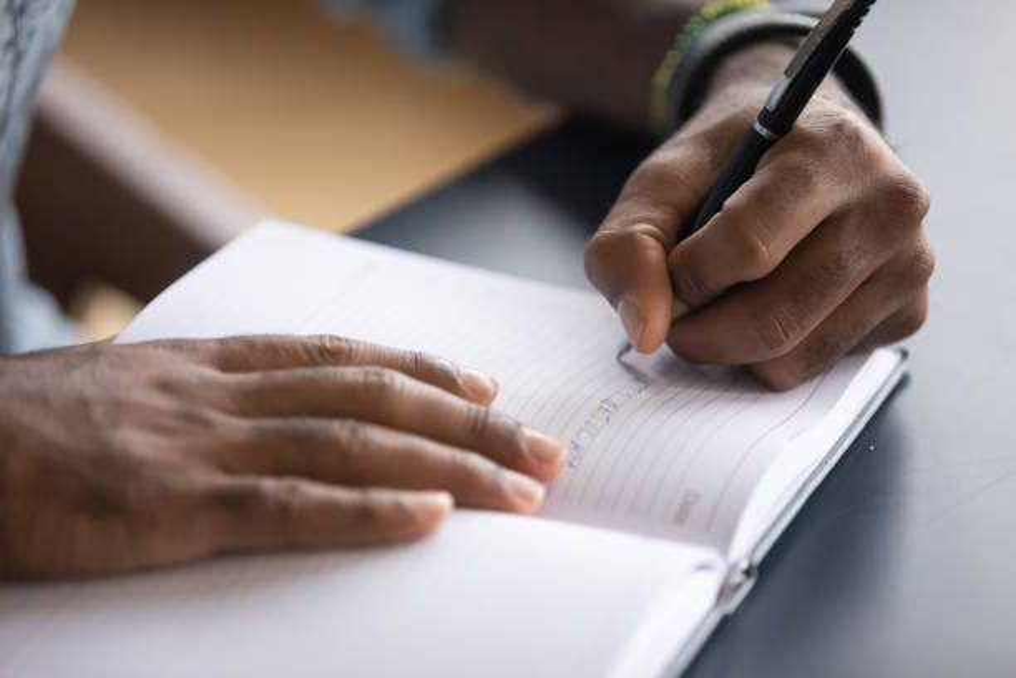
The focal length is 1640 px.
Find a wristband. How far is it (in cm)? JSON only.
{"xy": [742, 37], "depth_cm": 52.7}
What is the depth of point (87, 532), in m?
0.377
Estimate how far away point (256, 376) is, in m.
0.406
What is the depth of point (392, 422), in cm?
40.0
